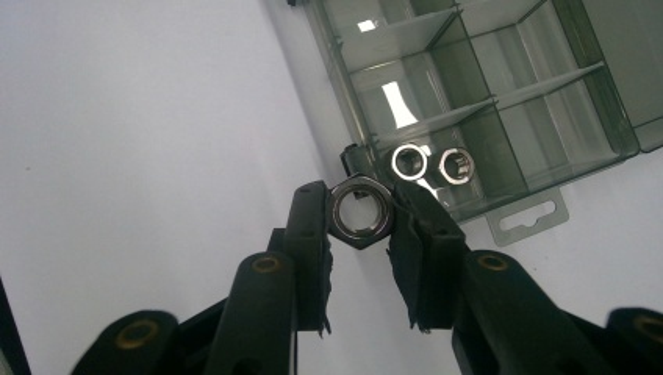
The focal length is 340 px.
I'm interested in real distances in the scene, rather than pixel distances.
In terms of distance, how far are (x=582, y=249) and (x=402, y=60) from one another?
15.8 centimetres

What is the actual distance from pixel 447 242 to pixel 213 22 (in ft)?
0.603

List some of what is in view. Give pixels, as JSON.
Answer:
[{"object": "hex nut", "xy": [360, 211]}]

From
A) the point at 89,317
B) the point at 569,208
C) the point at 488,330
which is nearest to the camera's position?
the point at 488,330

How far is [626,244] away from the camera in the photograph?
0.208 meters

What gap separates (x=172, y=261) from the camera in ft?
0.583

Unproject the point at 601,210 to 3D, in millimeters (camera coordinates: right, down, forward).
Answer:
(167, 14, 208)

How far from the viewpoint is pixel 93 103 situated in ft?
0.592

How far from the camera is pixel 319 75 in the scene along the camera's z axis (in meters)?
0.195

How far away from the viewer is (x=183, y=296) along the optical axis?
17.7 centimetres

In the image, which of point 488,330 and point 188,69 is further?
point 188,69

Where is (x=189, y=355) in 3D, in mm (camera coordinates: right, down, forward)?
(-26, 31, 63)

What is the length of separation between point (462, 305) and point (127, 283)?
17.0 centimetres

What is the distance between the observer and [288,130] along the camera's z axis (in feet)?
0.626

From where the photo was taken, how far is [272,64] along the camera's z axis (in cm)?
19.3

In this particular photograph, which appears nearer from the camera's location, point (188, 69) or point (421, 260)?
point (421, 260)

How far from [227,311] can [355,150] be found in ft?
0.372

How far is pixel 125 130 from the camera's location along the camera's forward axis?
0.181 metres
